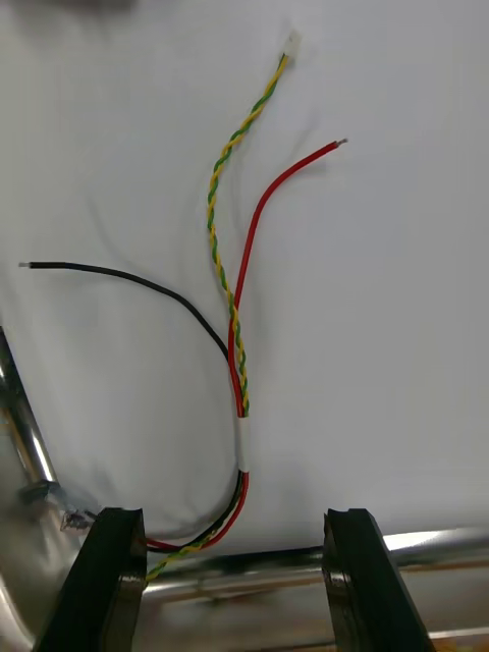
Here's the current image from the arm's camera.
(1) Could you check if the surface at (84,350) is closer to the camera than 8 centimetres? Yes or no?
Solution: No
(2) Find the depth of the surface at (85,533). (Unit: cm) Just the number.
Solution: 16.5
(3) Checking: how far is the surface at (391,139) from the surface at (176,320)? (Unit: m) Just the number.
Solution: 0.087
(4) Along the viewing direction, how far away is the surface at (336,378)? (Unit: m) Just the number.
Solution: 0.142
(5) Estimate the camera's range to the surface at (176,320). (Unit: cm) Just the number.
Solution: 13.6
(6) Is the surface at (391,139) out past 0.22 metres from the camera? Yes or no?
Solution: No
